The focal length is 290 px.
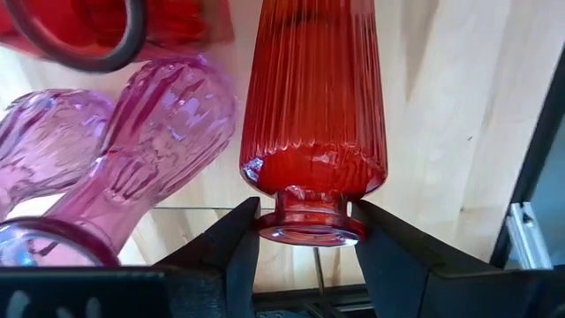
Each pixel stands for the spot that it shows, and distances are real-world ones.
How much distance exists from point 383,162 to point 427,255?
4.1cm

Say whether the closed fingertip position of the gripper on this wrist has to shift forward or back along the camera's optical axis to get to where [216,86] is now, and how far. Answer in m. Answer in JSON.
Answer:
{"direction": "forward", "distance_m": 0.065}

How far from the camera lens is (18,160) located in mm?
149

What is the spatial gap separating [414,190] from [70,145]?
0.295m

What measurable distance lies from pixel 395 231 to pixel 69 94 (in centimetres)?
19.5

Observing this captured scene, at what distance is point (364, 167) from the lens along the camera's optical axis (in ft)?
0.305

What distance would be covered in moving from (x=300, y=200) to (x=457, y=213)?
295 mm

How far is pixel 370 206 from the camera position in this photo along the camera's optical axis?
0.097 meters

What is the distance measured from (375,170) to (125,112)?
122 millimetres

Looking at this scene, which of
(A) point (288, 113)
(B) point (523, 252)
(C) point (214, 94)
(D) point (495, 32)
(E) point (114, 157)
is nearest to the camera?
(A) point (288, 113)

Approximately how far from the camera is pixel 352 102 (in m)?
0.096

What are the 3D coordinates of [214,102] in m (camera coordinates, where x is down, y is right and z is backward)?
(-0.035, -0.042, -0.171)

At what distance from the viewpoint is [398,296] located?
2.87 inches

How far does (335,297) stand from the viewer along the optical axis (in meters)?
0.360

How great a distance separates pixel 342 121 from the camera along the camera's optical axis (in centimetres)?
9.2

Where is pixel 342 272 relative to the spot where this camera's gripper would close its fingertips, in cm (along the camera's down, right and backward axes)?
(11.9, 6.3, -24.4)

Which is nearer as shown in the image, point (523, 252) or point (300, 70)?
point (300, 70)

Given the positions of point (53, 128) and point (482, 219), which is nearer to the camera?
point (53, 128)

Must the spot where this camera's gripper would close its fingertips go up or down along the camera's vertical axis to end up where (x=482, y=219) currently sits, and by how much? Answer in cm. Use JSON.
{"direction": "down", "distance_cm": 4.7}

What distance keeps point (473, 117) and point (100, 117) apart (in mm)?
301

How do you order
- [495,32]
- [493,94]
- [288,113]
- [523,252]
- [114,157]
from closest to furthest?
1. [288,113]
2. [114,157]
3. [495,32]
4. [493,94]
5. [523,252]

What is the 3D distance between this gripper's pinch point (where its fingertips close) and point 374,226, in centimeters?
3.0

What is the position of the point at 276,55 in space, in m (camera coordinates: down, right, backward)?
(-0.039, -0.003, -0.106)

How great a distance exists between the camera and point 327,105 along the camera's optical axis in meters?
0.093

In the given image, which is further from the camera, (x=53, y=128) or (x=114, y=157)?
(x=53, y=128)

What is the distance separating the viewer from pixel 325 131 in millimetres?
90

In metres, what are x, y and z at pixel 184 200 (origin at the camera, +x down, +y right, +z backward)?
(0.033, -0.085, -0.243)
